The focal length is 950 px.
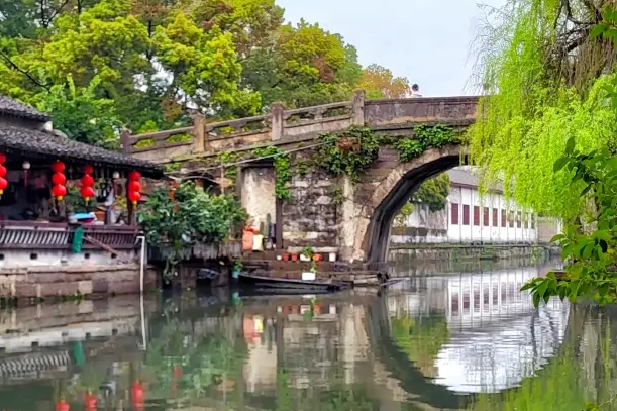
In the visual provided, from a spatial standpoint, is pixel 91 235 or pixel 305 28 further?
pixel 305 28

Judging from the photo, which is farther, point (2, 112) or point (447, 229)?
point (447, 229)

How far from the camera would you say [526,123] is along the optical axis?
10155 millimetres

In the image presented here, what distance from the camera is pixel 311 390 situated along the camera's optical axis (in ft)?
24.3

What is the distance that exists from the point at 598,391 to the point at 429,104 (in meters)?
12.6

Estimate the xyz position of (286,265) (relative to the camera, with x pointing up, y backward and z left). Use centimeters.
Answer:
(-125, -1993, 47)

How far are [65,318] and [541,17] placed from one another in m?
7.30

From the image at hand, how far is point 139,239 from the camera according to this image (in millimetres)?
17170

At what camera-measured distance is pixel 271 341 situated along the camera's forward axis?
10.7m

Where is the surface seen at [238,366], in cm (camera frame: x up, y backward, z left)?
(-149, -879, 65)

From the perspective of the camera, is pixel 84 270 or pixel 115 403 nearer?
pixel 115 403

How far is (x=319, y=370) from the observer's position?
8.48 metres

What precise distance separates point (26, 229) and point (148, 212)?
3.54m

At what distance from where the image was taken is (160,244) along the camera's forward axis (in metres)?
17.8

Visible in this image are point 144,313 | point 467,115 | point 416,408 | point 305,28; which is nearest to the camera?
point 416,408

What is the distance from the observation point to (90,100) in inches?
750

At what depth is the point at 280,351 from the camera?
9.77 m

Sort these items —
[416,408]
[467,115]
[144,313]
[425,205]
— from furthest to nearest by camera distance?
[425,205] > [467,115] > [144,313] > [416,408]

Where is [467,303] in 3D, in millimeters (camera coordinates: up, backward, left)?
(-1754, -17023, -2837)

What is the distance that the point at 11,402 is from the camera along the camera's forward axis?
274 inches

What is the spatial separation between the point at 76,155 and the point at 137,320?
11.6ft

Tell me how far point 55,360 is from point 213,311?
5673 millimetres

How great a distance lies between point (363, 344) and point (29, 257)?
21.5ft
